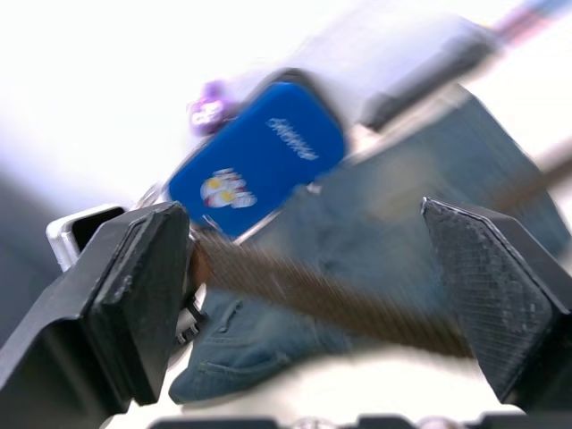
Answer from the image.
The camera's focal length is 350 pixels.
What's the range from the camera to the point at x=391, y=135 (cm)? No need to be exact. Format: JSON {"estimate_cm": 60}
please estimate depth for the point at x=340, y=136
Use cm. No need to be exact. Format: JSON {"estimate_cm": 64}
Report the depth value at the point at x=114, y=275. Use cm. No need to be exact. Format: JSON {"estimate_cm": 6}
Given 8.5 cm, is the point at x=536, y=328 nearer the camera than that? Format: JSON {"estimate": true}
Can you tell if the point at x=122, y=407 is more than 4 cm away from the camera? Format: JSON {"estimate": true}
